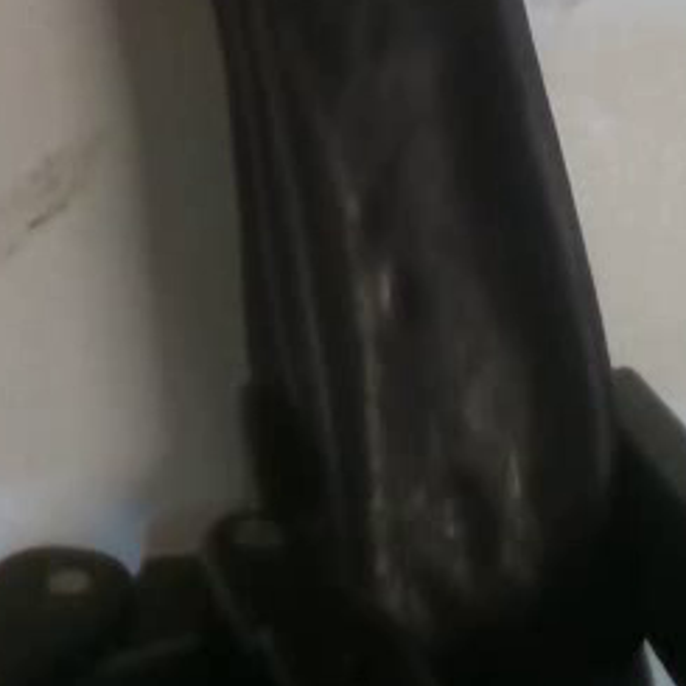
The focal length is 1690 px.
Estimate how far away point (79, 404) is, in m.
0.212
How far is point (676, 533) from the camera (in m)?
0.147
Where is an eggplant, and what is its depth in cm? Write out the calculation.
Pixel: (424, 317)
Opposite edges: (232, 93), (530, 44)
Apparent size = sqrt((530 - 232)^2 + (93 - 44)^2) = 302 px
Actual size: about 3.2 cm
Depth = focal length * actual size / apparent size = 1690 * 3.2 / 302 = 17.9 cm
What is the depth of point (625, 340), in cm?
21.9
